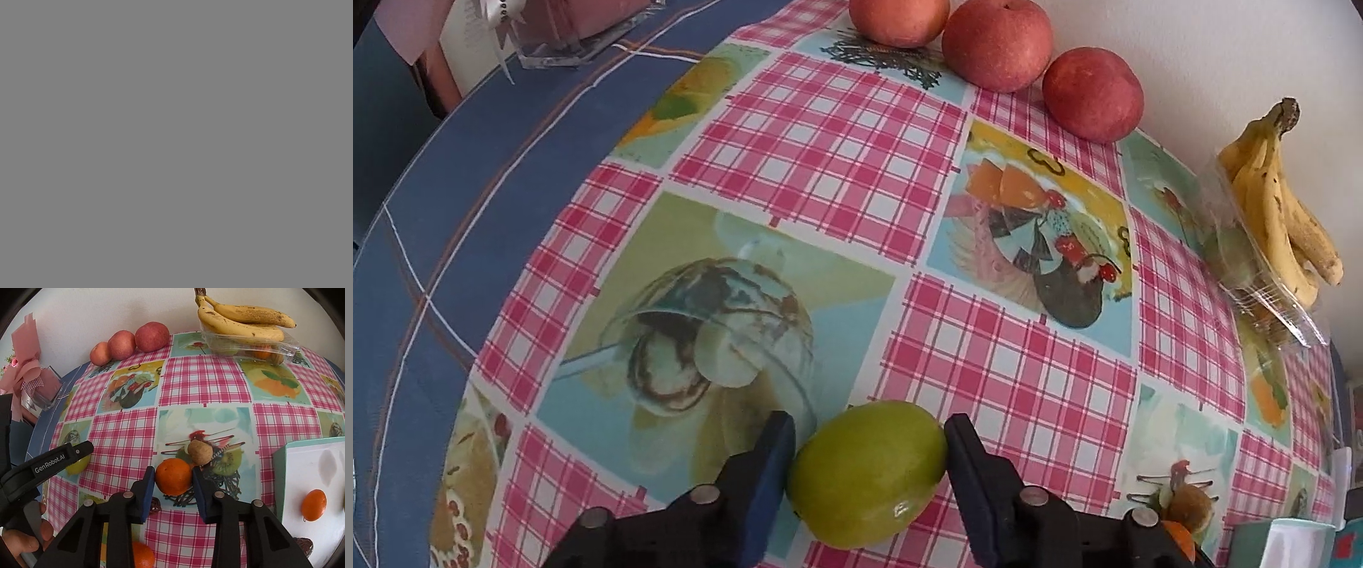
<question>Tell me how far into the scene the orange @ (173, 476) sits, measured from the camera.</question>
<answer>107 millimetres</answer>
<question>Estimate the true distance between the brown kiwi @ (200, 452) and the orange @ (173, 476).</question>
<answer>32 millimetres</answer>
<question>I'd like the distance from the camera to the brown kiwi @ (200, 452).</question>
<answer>118 millimetres</answer>
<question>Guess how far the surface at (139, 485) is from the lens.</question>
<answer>90 millimetres</answer>
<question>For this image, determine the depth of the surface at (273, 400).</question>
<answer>132 millimetres</answer>
